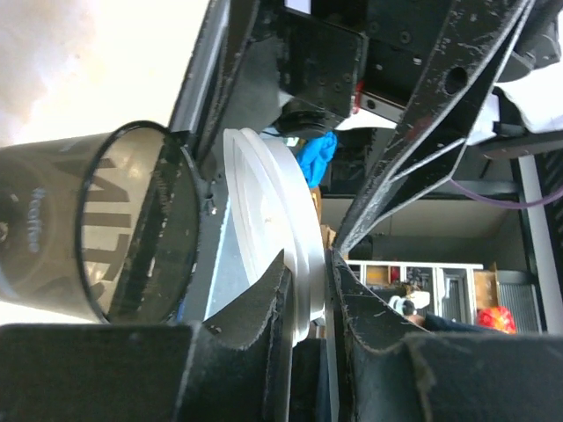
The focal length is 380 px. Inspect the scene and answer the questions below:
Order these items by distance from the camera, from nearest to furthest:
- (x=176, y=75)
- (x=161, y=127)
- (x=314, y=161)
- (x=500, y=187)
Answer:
1. (x=161, y=127)
2. (x=176, y=75)
3. (x=314, y=161)
4. (x=500, y=187)

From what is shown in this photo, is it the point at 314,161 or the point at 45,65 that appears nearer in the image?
the point at 45,65

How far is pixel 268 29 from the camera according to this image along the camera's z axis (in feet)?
0.57

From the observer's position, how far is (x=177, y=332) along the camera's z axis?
1.34 inches

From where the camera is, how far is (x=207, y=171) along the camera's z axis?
188 millimetres

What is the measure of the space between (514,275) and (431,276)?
33.71 inches

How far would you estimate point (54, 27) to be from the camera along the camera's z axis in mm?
231

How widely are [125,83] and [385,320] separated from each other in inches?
11.16

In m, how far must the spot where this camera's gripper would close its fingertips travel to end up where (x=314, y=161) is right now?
0.76

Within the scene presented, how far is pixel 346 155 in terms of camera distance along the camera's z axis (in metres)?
5.36

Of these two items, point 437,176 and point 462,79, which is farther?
point 437,176

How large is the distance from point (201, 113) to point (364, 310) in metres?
0.36

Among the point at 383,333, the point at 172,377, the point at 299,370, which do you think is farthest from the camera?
the point at 299,370

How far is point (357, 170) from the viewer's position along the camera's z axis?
5206 millimetres

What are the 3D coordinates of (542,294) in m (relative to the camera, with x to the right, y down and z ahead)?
(2.580, 0.832, 3.543)

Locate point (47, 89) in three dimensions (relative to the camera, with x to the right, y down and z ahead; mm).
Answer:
(-134, -70, 226)

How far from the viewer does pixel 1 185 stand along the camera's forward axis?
0.14 meters

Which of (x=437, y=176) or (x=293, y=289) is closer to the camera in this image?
(x=293, y=289)

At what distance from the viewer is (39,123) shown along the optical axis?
0.22 meters

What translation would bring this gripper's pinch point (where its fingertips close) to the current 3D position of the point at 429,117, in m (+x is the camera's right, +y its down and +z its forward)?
(0.043, -0.054, -0.014)

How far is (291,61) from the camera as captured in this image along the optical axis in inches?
7.96

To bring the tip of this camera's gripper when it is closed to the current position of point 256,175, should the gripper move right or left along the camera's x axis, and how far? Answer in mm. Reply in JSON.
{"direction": "left", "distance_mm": 20}

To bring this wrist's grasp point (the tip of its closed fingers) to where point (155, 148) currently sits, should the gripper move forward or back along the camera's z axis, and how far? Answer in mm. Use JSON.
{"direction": "forward", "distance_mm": 32}

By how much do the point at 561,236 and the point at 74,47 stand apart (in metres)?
4.41

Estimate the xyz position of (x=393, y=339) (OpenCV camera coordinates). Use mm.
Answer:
(21, 24, 68)

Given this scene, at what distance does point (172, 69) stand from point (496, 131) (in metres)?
0.37

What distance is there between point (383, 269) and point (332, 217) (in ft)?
3.33
